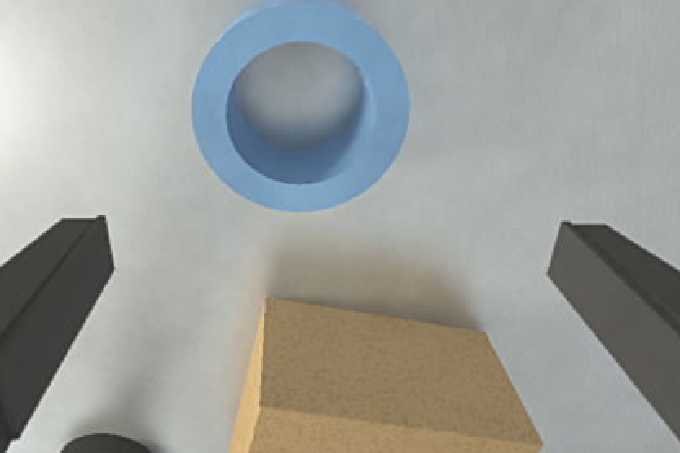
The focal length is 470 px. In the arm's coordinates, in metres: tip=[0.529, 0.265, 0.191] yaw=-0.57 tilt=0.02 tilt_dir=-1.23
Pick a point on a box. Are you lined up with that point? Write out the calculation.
Box: at (369, 452)
Going straight down, the gripper lands at: (303, 65)
Offset right in the picture ≈ 0.041 m
Offset up in the picture ≈ -0.209 m
Picture right, in the arm's axes = (cos(yaw), sin(yaw)) = (cos(-0.57), sin(-0.57)) = (0.842, -0.540)
Picture up, in the arm's axes = (-sin(yaw), cos(yaw)) = (0.540, 0.842)
Move = offset right × picture right + offset up × picture up = 0.041 × (0.842, -0.540) + (-0.209) × (0.540, 0.842) = (-0.078, -0.198) m
New position = tip + move = (0.529, 0.265) + (-0.078, -0.198) = (0.451, 0.067) m
Length of the move = √((-0.078)² + (-0.198)²) = 0.213 m
Lined up (within 0.02 m)? 0.213 ≥ 0.02, so no
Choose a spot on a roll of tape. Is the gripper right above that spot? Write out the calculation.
Roll of tape: at (312, 167)
Going straight down, the gripper lands at: (303, 65)
Offset right in the picture ≈ 0.006 m
Offset up in the picture ≈ -0.052 m
Picture right, in the arm's axes = (cos(yaw), sin(yaw)) = (cos(-0.57), sin(-0.57)) = (0.842, -0.540)
Picture up, in the arm's axes = (-sin(yaw), cos(yaw)) = (0.540, 0.842)
Move = offset right × picture right + offset up × picture up = 0.006 × (0.842, -0.540) + (-0.052) × (0.540, 0.842) = (-0.023, -0.047) m
New position = tip + move = (0.529, 0.265) + (-0.023, -0.047) = (0.506, 0.218) m
Length of the move = √((-0.023)² + (-0.047)²) = 0.052 m
Lined up (within 0.02 m)? 0.052 ≥ 0.02, so no
